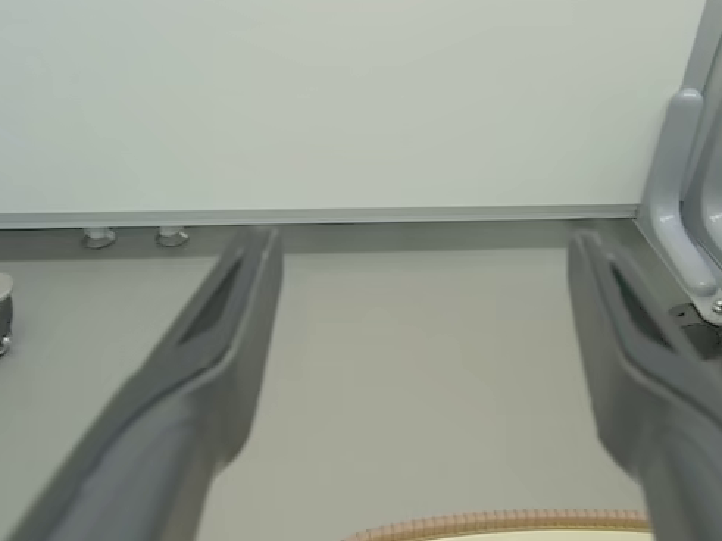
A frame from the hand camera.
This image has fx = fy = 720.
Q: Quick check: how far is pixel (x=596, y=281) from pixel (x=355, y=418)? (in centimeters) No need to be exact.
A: 63 cm
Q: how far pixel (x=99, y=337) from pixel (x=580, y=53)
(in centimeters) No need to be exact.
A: 59 cm
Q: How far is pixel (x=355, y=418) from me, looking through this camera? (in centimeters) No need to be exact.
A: 70 cm
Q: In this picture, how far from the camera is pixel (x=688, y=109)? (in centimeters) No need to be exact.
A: 78 cm
